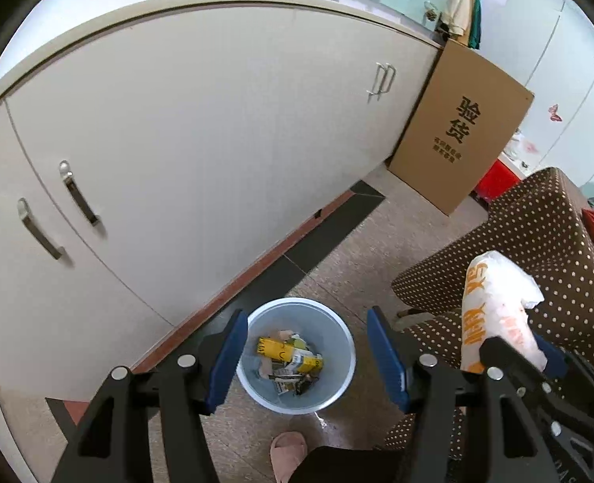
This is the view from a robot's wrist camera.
the point at 234,126 range from camera	0.34 m
the point at 266,263 minus the point at 359,125 depth	0.15 m
real distance the point at 234,126 to the point at 359,125	0.47 m
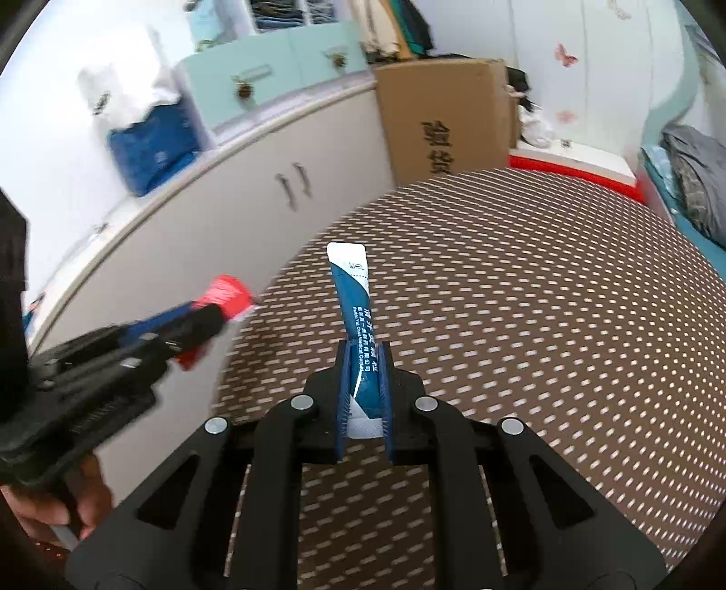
the point at 548,124 range from camera	1.03 m
the point at 166,90 minus the point at 316,277 depth	0.20 m
real distance the point at 379,191 to the point at 218,121	0.71 m
